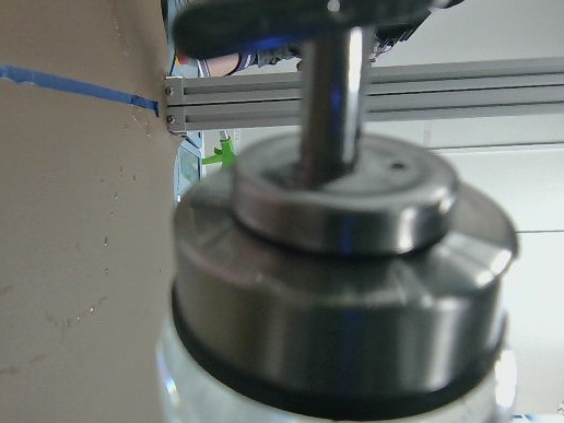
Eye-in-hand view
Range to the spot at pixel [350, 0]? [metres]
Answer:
About 0.17 m.
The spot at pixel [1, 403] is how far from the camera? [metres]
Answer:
About 0.27 m.
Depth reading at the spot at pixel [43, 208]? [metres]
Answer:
About 0.32 m.
